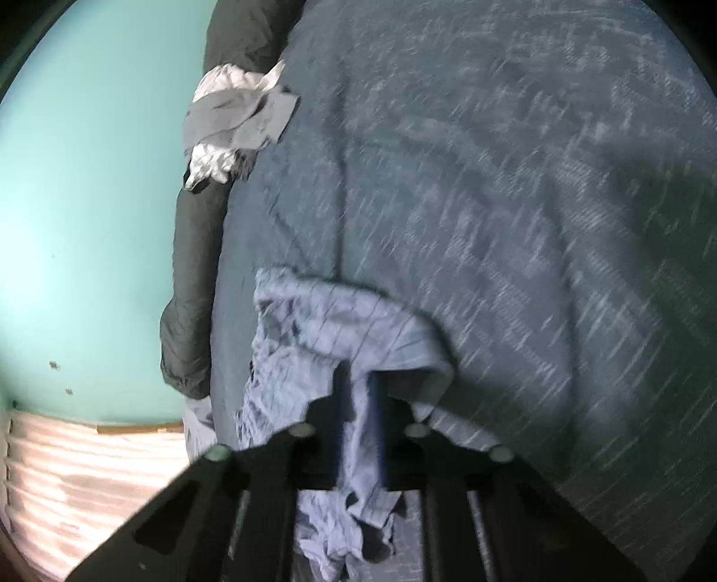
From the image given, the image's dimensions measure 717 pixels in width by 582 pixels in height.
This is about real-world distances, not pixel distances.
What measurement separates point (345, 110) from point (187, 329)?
38.83 inches

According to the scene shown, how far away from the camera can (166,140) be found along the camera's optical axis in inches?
27.92

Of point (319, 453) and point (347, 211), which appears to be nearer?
point (319, 453)

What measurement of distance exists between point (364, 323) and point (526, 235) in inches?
3.61

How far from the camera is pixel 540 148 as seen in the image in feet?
0.23

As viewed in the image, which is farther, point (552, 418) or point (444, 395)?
point (444, 395)

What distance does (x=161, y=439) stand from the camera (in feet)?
4.97

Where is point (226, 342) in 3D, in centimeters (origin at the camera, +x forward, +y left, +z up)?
(62.9, 33.1, -8.5)

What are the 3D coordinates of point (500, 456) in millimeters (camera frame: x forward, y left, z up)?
(65, -42, -44)

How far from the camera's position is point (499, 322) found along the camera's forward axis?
8.8 cm

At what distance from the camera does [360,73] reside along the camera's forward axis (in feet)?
0.53

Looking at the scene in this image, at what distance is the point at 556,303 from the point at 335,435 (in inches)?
3.23

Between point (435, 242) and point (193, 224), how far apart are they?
83.1cm

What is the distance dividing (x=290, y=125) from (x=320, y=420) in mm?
382

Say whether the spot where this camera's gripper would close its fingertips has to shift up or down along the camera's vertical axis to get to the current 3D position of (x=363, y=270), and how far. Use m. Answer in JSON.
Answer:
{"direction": "up", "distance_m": 0.057}

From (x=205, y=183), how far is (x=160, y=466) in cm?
190.7

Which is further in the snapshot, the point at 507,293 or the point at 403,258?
the point at 403,258

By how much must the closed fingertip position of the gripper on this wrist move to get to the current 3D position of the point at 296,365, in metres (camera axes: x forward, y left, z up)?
(0.067, 0.047, -0.006)

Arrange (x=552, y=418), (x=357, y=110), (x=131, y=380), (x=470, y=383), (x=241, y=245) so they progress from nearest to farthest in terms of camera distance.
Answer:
1. (x=552, y=418)
2. (x=470, y=383)
3. (x=357, y=110)
4. (x=241, y=245)
5. (x=131, y=380)

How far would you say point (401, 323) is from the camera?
0.13 m

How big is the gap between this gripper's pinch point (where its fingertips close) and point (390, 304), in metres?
0.04

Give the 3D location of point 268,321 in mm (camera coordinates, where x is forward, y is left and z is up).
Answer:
(233, 79, -11)

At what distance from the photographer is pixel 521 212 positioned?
7.9cm

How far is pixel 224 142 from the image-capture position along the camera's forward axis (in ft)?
1.84

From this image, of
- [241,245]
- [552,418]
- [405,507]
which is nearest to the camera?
[552,418]

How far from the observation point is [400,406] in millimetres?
94

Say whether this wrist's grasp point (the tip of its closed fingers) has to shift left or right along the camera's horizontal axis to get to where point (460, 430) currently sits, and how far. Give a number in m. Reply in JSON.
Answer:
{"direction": "right", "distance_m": 0.041}
